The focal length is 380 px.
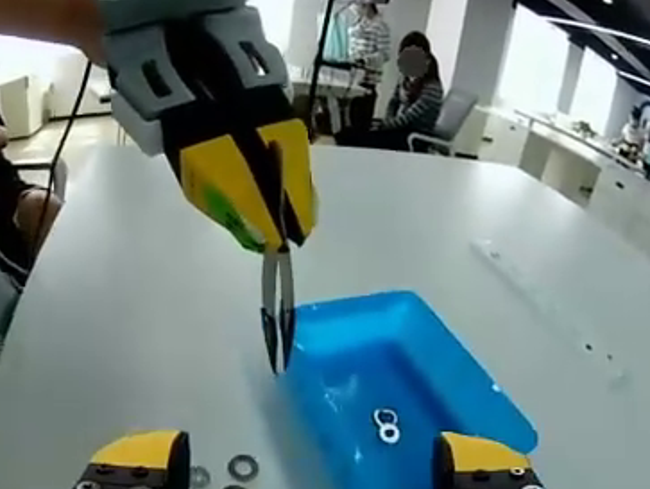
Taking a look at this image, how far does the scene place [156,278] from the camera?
0.353m

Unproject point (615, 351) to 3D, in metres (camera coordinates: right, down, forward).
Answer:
(0.368, 0.128, 0.360)

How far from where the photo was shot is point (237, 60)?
0.153 meters

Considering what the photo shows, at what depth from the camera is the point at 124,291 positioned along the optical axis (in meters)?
0.327

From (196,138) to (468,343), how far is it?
1.031 ft

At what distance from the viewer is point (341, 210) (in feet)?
1.842

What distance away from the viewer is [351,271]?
423mm

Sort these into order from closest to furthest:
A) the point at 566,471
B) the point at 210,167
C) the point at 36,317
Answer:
the point at 210,167, the point at 566,471, the point at 36,317

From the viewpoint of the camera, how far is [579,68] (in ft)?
14.326

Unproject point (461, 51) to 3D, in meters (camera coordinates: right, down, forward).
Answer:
(1.433, -2.050, 3.438)

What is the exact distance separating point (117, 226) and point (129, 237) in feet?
0.118

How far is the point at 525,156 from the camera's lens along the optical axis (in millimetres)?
2692

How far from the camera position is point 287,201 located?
0.137 m

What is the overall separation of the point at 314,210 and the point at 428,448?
0.198m

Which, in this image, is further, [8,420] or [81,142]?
[81,142]

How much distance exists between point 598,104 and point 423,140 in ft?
15.964

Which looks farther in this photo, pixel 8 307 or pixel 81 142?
pixel 81 142

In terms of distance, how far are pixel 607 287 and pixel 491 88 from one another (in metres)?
4.055

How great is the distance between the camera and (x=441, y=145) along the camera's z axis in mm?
2130

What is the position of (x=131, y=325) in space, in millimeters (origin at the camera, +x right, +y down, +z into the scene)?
(-167, 68, 292)

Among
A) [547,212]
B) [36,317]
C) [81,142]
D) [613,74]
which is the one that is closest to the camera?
[36,317]

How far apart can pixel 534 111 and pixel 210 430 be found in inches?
214.39

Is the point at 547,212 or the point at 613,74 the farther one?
the point at 613,74
